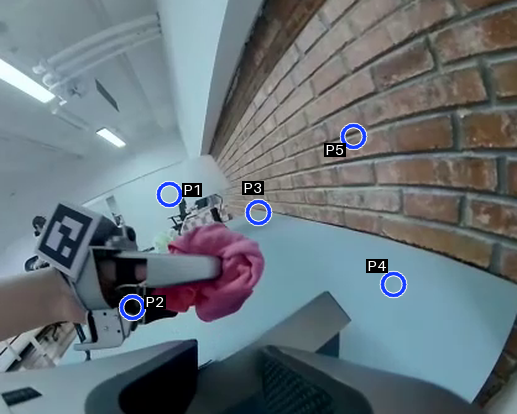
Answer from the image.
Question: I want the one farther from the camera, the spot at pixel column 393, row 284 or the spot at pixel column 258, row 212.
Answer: The spot at pixel column 258, row 212.

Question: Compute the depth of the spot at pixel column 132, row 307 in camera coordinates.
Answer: 14.9 cm.

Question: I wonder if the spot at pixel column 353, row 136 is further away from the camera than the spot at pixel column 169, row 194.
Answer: Nope.

